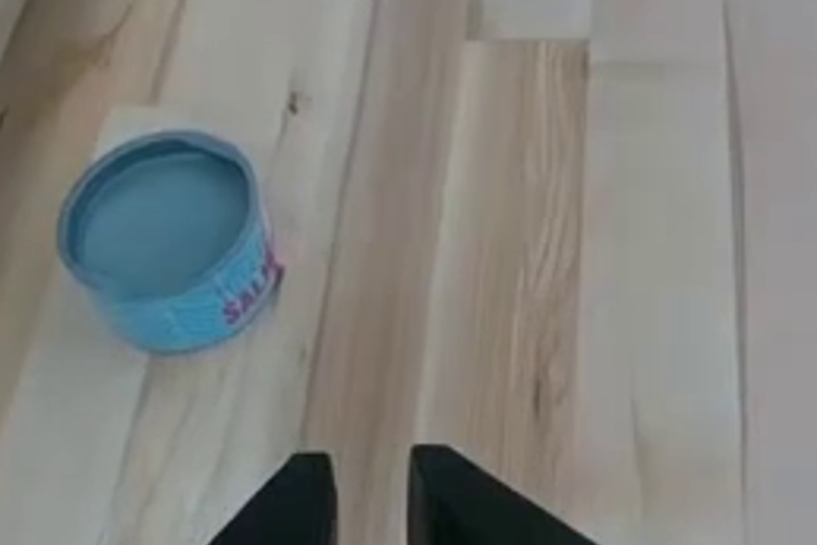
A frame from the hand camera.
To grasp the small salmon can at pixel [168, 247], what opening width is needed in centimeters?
approx. 6.2 centimeters

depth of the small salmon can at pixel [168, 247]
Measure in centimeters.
approx. 32.2 centimeters

